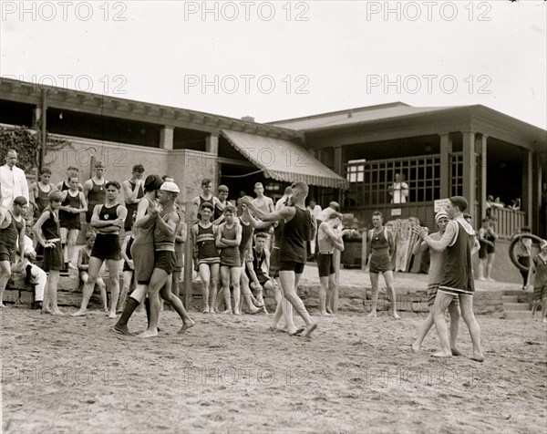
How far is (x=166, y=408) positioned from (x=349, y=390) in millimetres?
1719

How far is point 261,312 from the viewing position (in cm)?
1175

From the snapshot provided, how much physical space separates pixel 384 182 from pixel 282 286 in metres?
14.8

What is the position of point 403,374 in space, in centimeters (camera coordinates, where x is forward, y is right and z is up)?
(719, 124, -150)

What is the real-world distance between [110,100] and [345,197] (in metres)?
8.28

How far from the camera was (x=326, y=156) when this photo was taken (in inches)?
976

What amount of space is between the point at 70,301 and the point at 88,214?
74.0 inches

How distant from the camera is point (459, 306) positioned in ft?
28.8

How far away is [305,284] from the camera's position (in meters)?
13.4

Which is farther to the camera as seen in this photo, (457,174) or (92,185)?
(457,174)

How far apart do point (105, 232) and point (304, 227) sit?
2.57m

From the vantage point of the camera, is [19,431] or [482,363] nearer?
[19,431]

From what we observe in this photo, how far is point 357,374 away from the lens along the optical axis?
7020 millimetres

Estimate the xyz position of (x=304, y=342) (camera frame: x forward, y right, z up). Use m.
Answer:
(8.55, 0.36, -1.42)

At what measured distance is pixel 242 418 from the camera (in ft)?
17.1

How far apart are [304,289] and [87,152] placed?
28.5 feet

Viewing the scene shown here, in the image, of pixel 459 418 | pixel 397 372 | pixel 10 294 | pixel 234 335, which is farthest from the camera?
pixel 10 294

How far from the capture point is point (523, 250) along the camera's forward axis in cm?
1956

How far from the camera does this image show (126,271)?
10500mm

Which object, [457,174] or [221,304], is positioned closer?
[221,304]

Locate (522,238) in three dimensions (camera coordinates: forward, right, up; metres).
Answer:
(18.30, 6.06, -0.52)

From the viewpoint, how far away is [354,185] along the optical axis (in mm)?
24000

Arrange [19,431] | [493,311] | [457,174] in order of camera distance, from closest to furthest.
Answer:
[19,431], [493,311], [457,174]
